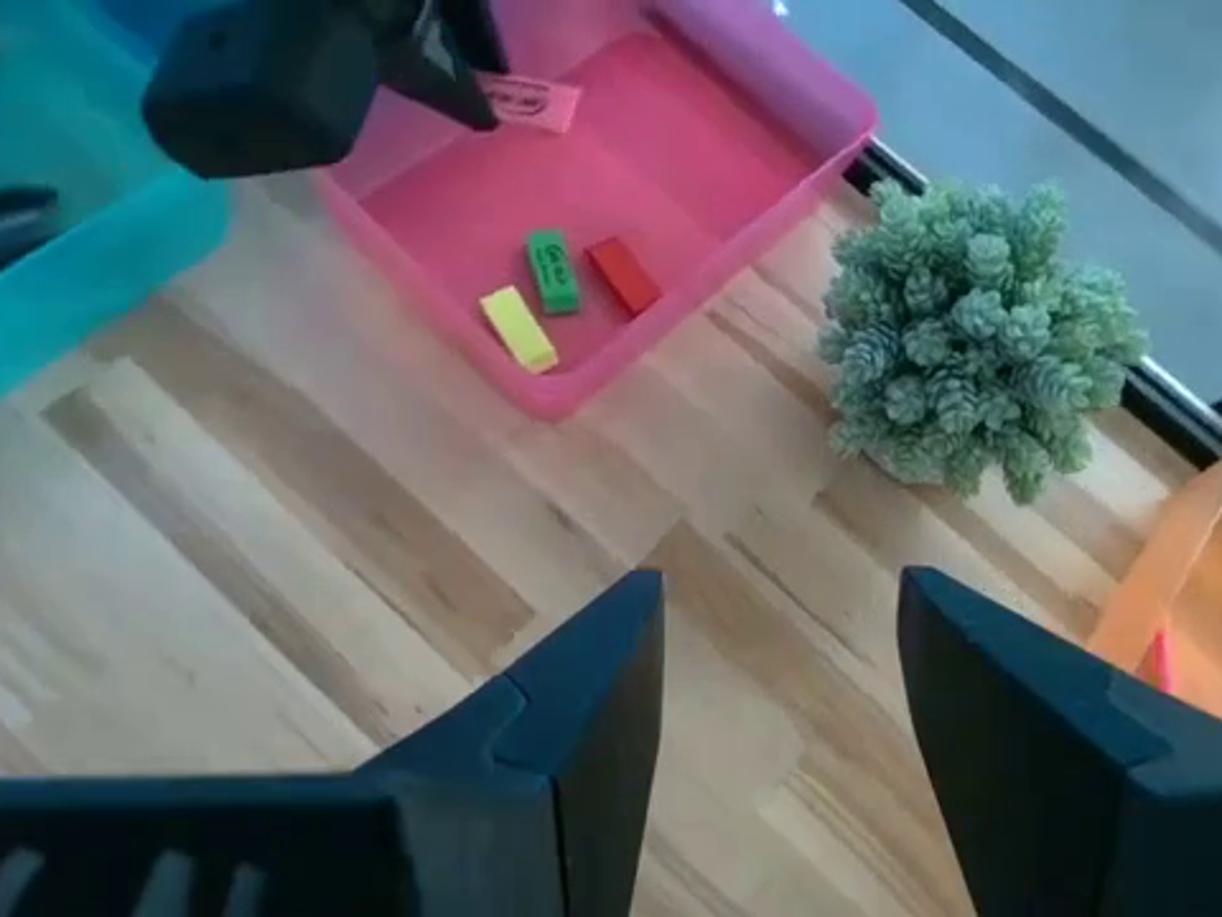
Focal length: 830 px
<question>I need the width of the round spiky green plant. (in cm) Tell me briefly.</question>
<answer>About 14.7 cm across.</answer>
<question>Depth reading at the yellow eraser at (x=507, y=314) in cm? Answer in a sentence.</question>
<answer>That's 43.0 cm.</answer>
